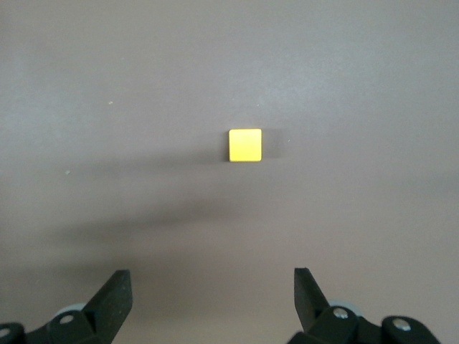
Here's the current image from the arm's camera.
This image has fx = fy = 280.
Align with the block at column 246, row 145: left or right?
right

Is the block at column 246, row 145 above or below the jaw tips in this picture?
above

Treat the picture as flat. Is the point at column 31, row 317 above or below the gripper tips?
below

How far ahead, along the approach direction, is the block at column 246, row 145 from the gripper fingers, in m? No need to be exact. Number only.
0.31

